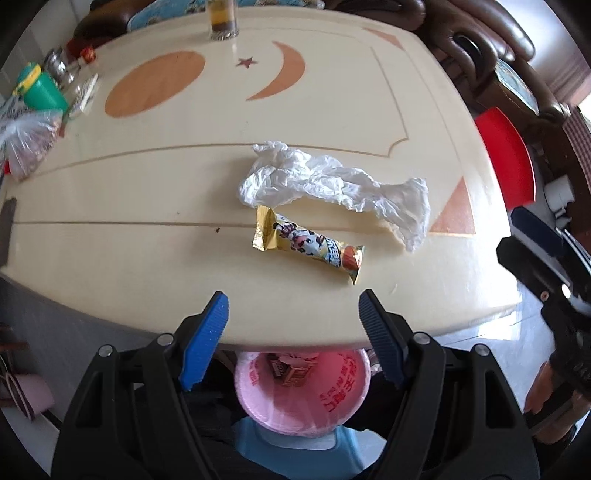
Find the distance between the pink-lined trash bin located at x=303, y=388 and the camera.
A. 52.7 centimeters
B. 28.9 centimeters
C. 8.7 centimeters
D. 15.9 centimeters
A. 52.7 centimeters
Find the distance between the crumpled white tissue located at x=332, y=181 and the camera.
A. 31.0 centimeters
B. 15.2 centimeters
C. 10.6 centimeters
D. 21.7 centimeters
D. 21.7 centimeters
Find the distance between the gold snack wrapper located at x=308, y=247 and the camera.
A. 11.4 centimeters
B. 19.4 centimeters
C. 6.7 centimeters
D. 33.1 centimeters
B. 19.4 centimeters
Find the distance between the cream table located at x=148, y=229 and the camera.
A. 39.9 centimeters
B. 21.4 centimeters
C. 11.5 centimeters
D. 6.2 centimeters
B. 21.4 centimeters
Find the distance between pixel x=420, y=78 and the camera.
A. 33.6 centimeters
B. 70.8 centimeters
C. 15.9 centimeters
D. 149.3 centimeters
A. 33.6 centimeters
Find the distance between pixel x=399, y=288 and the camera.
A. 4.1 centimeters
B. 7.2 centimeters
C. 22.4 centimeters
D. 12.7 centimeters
C. 22.4 centimeters
